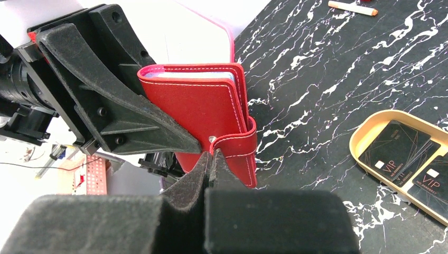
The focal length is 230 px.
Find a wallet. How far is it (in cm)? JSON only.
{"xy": [196, 92], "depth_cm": 14.0}
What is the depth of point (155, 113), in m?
0.163
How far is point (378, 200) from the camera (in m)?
0.356
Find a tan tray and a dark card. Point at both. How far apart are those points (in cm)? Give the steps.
Tan tray: at (375, 123), depth ≈ 37.9 cm
Dark card: at (400, 142), depth ≈ 35.1 cm
Offset across the image ≈ 3.7 cm
Depth offset = 37.9 − 35.1 = 2.8 cm
Distance = √(offset across the image² + depth offset²) = √(3.7² + 2.8²) = 4.6 cm
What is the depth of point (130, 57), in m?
0.173
